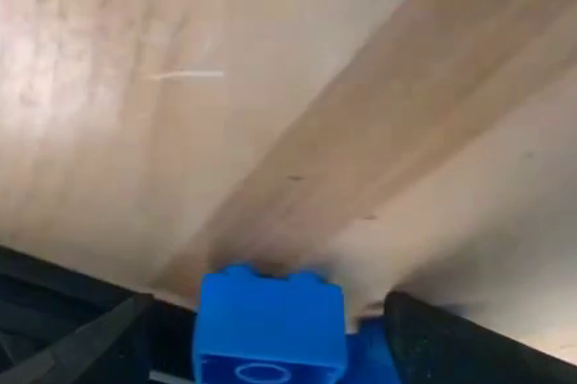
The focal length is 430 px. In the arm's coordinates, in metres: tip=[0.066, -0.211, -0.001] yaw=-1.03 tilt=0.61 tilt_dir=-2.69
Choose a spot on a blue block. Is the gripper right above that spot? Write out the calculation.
Blue block: pixel (270, 359)
Where the gripper would land: (265, 315)
Error right in the image ≈ 0.000 m
Error up in the image ≈ 0.010 m, after correcting for the viewing angle (in raw pixels, the point is below the landing spot)
Image right, in the arm's axes = (cos(yaw), sin(yaw)) = (cos(-1.03), sin(-1.03)) = (0.515, -0.857)
Image up, in the arm's axes = (-sin(yaw), cos(yaw)) = (0.857, 0.515)
Move = error right · image right + error up · image up = 0.000 · (0.515, -0.857) + 0.010 · (0.857, 0.515) = (0.009, 0.005) m
New position = tip + move = (0.066, -0.211) + (0.009, 0.005) = (0.075, -0.206) m
Distance to move = √(0.009² + 0.005²) = 0.010 m
Lined up (within 0.02 m)? 0.010 < 0.02, so yes
